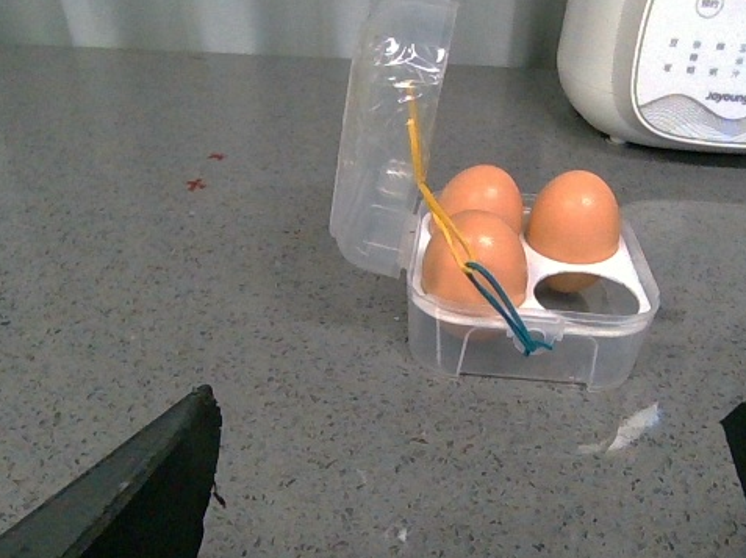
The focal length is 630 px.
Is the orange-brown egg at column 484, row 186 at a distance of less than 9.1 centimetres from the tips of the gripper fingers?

No

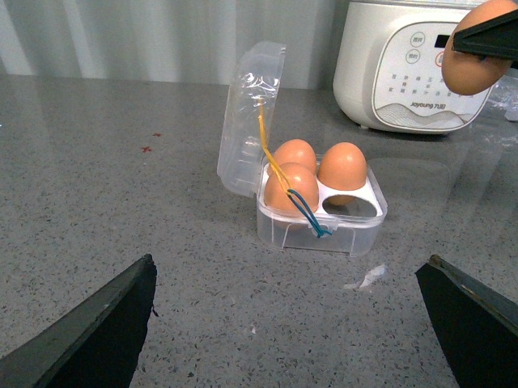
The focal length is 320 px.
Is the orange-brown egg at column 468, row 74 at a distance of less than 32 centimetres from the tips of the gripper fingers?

Yes

